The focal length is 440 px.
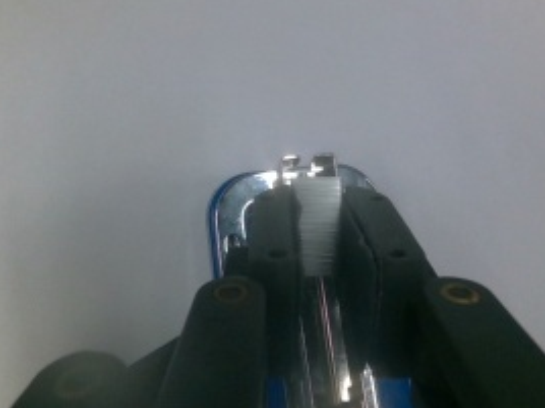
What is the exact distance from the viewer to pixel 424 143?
0.533 ft

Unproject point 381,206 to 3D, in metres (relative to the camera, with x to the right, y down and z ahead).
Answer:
(0.022, 0.000, 0.091)

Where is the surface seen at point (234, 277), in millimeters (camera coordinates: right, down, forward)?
(-6, 12, 75)

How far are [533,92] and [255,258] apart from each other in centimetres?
15.1

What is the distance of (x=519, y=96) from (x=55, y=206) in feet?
0.576

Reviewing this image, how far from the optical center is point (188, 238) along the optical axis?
149 mm

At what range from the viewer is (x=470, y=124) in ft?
0.542

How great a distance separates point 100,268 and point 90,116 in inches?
2.15

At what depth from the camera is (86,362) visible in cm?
6.1

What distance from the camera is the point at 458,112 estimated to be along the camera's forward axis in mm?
166

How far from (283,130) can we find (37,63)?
93 mm

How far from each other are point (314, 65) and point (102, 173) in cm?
8.7

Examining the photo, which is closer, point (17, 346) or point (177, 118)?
point (17, 346)

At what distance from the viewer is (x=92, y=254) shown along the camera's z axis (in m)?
0.146

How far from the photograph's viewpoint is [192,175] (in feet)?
0.507

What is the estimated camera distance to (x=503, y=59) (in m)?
0.173

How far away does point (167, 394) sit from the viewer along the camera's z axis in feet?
0.169

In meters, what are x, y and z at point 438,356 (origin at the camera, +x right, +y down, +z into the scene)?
(0.023, 0.021, 0.061)

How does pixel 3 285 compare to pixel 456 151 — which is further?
pixel 456 151
